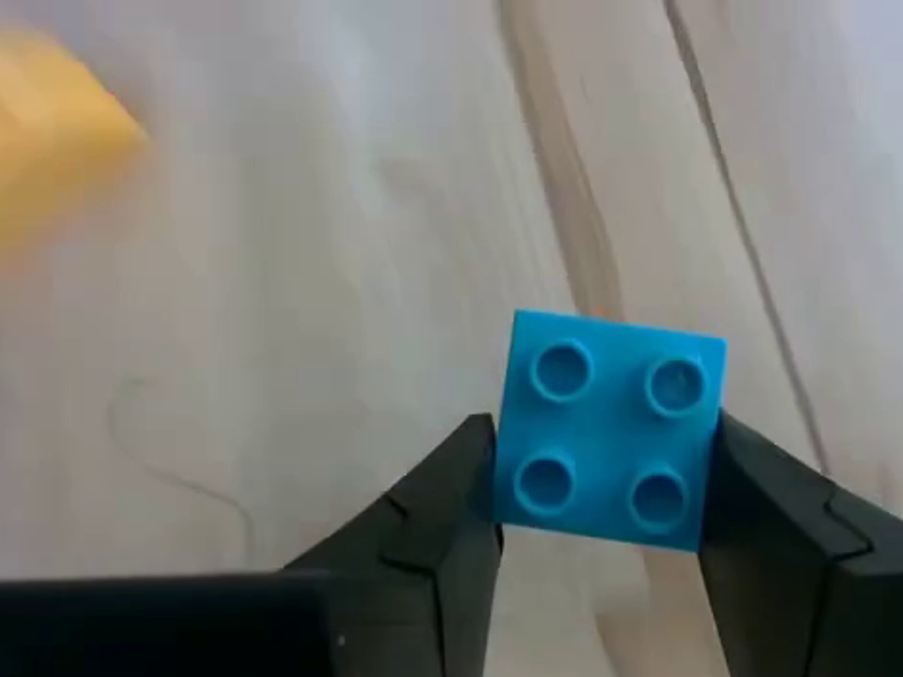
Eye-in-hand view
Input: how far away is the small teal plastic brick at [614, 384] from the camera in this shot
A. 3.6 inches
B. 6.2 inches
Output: A
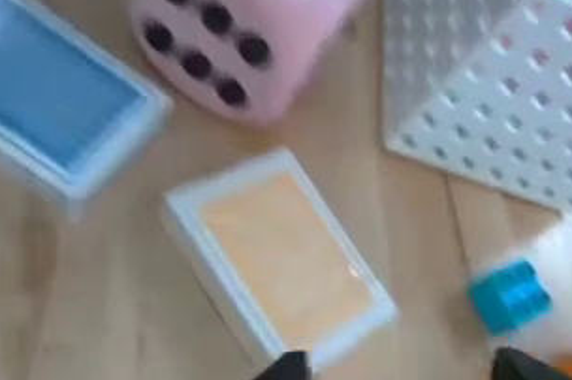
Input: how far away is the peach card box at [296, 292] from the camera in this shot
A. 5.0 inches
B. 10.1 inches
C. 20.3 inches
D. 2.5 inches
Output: B
